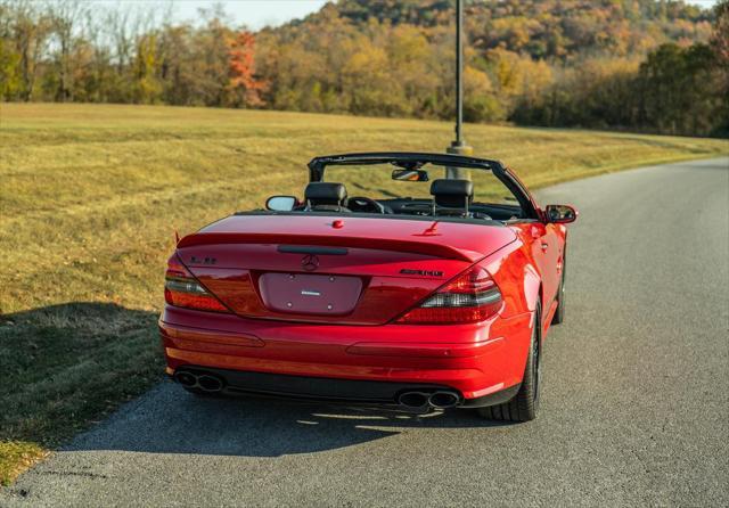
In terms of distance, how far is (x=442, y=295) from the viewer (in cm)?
390

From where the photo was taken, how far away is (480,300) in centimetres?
395

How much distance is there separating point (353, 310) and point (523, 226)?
153cm

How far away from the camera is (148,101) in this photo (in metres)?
62.7

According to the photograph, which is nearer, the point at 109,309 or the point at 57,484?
the point at 57,484

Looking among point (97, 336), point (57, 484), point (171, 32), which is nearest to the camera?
point (57, 484)

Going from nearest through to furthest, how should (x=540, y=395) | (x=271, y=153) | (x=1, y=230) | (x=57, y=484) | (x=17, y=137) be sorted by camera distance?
1. (x=57, y=484)
2. (x=540, y=395)
3. (x=1, y=230)
4. (x=17, y=137)
5. (x=271, y=153)

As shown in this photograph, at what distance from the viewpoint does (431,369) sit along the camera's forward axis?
388cm

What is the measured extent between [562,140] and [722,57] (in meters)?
31.3

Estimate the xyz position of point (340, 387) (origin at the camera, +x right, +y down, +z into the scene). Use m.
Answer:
(-0.11, 0.61, 3.95)

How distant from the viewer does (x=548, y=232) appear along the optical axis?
5859 mm

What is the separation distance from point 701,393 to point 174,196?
459 inches

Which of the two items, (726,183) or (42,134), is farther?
(726,183)

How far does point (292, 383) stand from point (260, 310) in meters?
0.37

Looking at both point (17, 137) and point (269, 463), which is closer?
point (269, 463)

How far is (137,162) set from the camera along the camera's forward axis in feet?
60.9

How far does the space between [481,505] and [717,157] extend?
45.2m

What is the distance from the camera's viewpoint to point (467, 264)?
394 centimetres

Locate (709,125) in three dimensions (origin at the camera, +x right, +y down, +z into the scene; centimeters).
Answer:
(2863, -1065, 7150)

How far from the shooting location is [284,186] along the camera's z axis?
18.5m

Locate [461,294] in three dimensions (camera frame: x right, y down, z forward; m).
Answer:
(0.44, 0.18, 3.92)

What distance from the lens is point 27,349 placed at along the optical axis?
6.34m

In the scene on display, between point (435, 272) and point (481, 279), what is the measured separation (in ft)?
0.74
